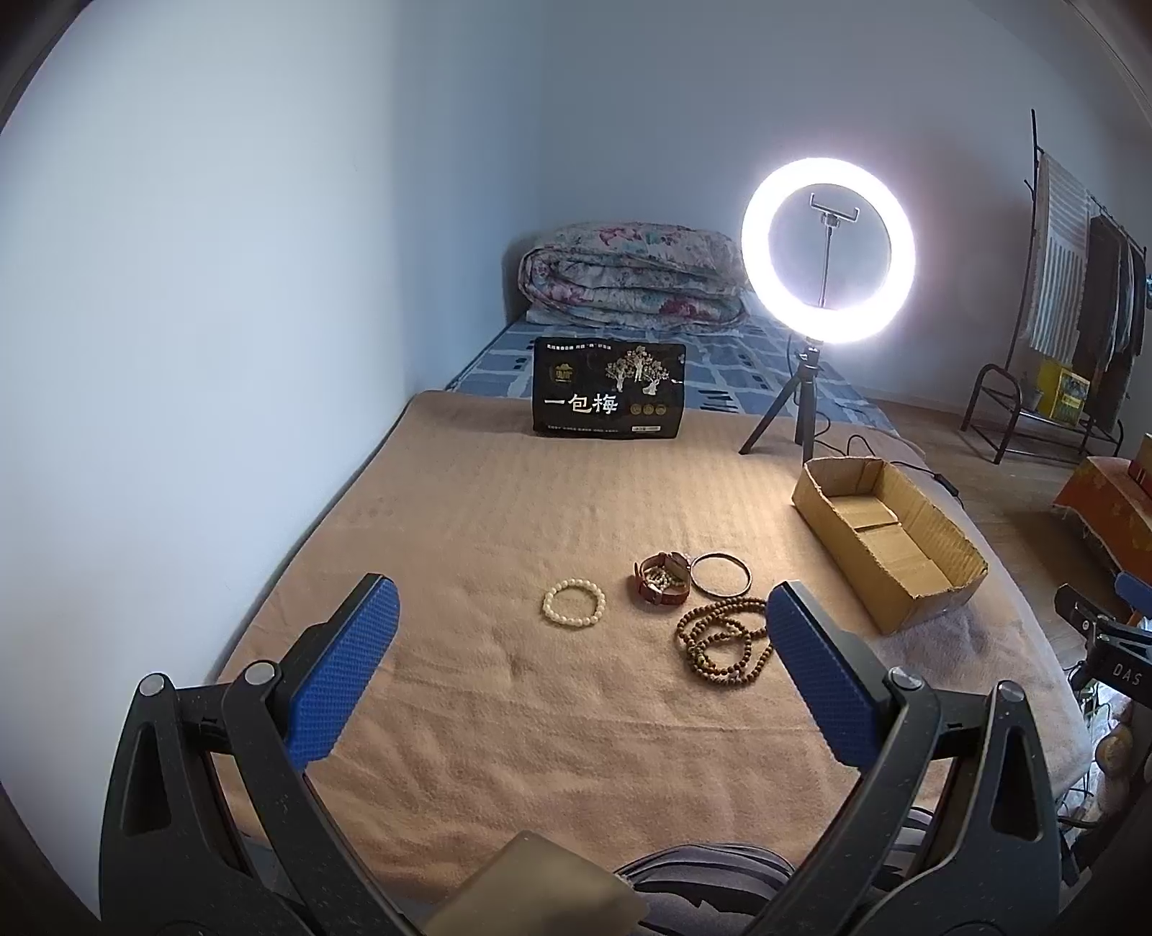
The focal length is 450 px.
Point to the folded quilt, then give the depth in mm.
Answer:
(634, 278), 1248mm
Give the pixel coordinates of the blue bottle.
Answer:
no blue bottle in this image
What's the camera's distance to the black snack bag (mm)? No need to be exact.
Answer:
around 672mm
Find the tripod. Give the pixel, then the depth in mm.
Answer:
(826, 249), 481mm
